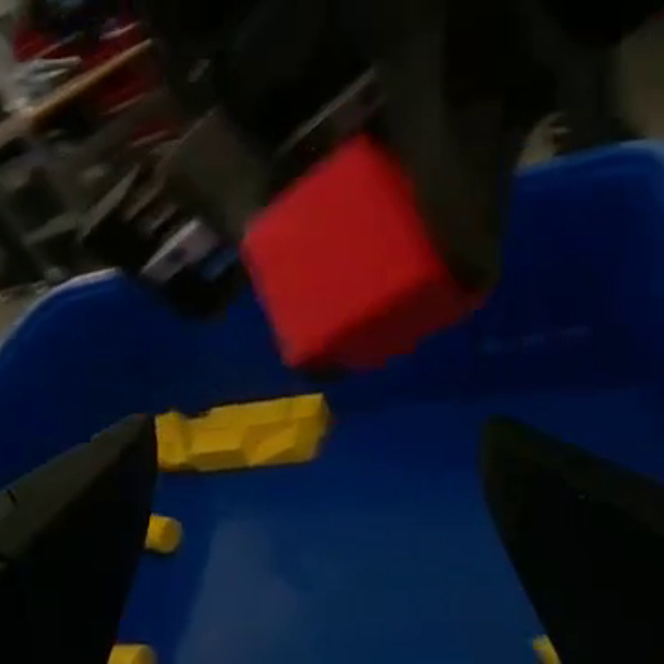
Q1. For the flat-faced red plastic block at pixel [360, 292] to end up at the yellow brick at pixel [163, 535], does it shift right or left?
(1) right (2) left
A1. 2

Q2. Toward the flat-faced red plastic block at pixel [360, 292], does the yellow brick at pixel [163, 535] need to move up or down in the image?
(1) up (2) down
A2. 1

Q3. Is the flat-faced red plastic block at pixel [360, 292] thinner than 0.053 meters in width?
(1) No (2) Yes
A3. 2

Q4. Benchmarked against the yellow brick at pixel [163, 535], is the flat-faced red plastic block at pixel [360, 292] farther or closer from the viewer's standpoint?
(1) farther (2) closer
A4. 2

